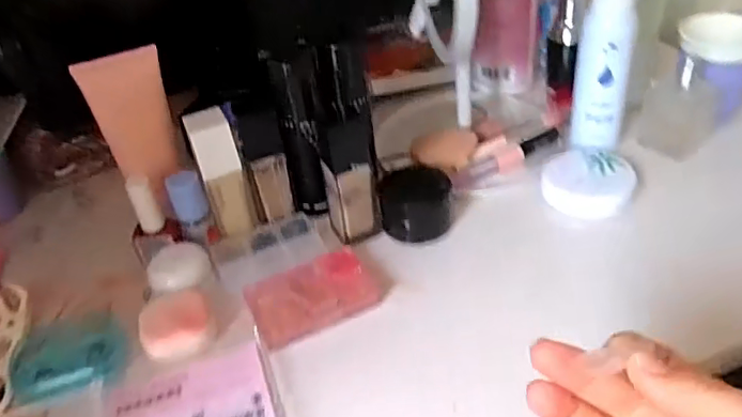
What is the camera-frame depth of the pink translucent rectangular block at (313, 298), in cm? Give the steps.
Edges: (257, 326), (375, 274)
Real size parallel to the image plane: about 9.1 cm
Size in the image = sqrt((375 - 257)^2 + (326 - 274)^2) = 129 px
Focal length: about 610 px
Depth = focal length * real size / size in the image = 610 * 9.1 / 129 = 43.0 cm
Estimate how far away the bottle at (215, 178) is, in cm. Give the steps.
Edges: (201, 110), (242, 234)
Real size parallel to the image plane: about 9.9 cm
Size in the image = sqrt((242 - 201)^2 + (234 - 110)^2) = 131 px
Depth = focal length * real size / size in the image = 610 * 9.9 / 131 = 46.1 cm
